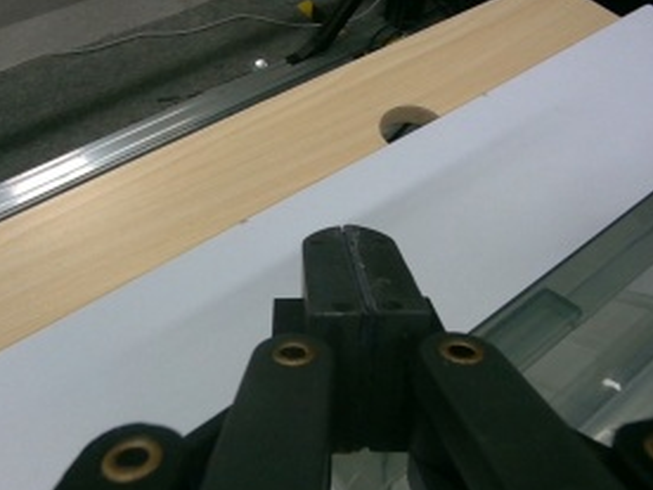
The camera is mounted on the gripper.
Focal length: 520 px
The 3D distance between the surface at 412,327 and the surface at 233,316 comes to 20.1 cm.
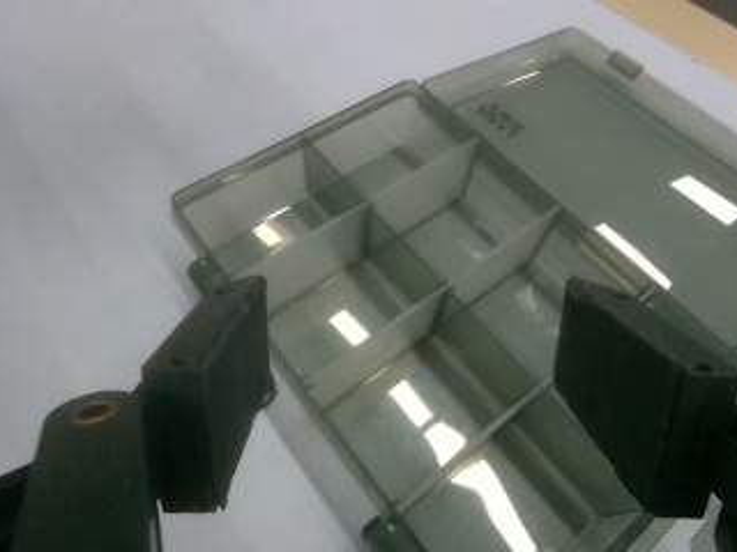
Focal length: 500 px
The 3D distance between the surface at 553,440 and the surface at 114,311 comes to 19.0 cm.
